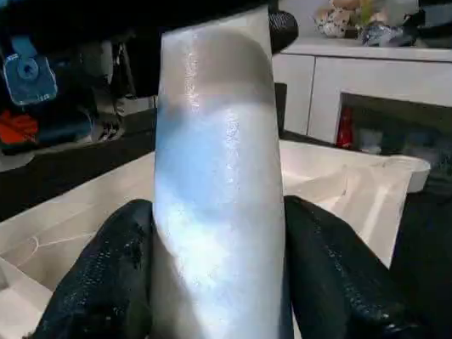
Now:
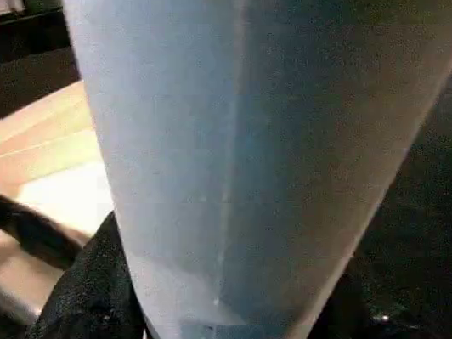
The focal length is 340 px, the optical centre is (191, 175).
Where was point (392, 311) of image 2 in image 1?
on the gripper
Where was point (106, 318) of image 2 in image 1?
on the gripper
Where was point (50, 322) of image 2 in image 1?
on the gripper
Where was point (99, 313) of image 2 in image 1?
on the gripper
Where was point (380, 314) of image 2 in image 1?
on the gripper
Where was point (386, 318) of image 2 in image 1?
on the gripper
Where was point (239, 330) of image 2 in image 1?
out of view
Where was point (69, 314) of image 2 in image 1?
on the gripper
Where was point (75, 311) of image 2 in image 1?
on the gripper
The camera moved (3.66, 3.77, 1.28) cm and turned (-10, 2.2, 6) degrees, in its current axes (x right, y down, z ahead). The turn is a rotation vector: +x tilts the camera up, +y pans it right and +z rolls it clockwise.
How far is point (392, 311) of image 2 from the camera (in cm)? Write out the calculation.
Same point in image 1: it moves with the camera, so can't triangulate
Estimated depth ≈ 6.7 cm
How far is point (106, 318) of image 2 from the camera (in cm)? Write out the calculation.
Same point in image 1: it moves with the camera, so can't triangulate
Estimated depth ≈ 6.7 cm
